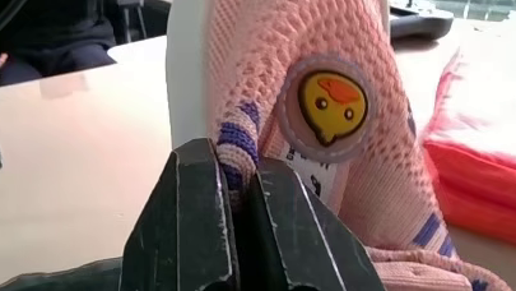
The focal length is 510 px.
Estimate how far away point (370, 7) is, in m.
0.130
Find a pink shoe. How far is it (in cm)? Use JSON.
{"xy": [322, 78], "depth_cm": 12.3}
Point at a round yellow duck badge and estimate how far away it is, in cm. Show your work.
Position in the image: (330, 106)
Endpoints: (307, 157), (341, 61)
Span in the image = sqrt((341 - 307)**2 + (157 - 61)**2) = 102 px
Real span ~ 2.5 cm
Depth = focal length * real span / span in the image = 510 * 2.5 / 102 = 12.5 cm
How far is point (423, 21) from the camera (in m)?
0.642
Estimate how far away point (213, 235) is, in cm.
6.9
